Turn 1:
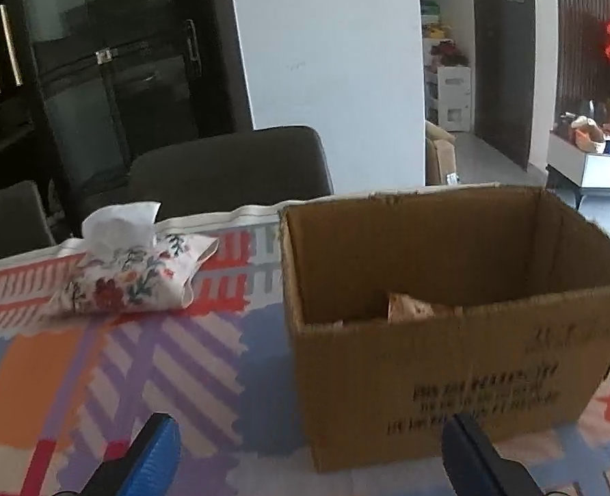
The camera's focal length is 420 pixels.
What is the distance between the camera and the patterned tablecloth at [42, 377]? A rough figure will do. Around 40 cm
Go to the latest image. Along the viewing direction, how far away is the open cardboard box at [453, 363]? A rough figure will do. Around 22 cm
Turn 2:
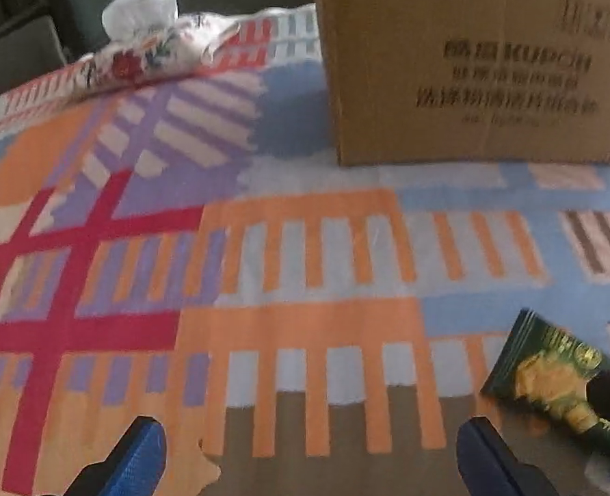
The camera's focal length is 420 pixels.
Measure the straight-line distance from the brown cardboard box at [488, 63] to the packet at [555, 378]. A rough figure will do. Around 18 cm
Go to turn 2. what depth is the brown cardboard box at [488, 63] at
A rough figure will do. Around 22 cm
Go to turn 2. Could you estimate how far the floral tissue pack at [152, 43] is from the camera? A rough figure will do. Around 42 cm
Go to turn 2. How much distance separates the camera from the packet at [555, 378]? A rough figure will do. Around 15 cm
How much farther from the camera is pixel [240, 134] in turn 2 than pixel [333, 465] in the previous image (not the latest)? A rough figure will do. 6 cm
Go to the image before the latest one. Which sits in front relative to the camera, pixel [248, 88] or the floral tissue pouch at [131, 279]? The floral tissue pouch at [131, 279]
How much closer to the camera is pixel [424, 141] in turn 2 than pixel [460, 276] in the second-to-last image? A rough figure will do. 10 cm
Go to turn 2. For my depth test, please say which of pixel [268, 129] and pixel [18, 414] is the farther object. Pixel [268, 129]
